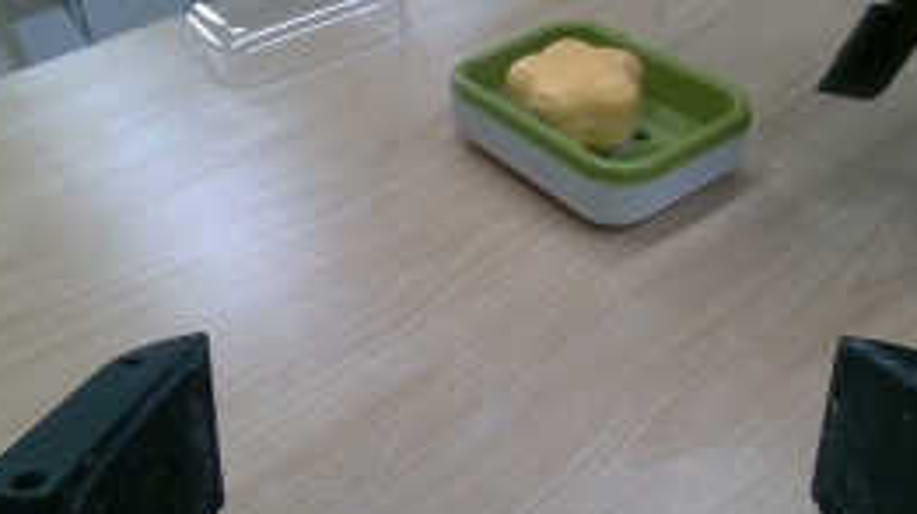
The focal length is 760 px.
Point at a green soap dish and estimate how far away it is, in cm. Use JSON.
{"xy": [617, 187], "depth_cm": 32.3}
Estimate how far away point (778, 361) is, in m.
0.285
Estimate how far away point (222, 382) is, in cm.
30.3
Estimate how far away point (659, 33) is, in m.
0.457
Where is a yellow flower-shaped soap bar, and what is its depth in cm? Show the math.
Location: (572, 82)
Endpoints: (507, 74), (640, 107)
Size in pixels = √((640 - 507)² + (107 - 74)²) = 137 px
True size ≈ 6.5 cm
Depth = focal length · true size / size in pixels = 760 · 6.5 / 137 = 36.1 cm
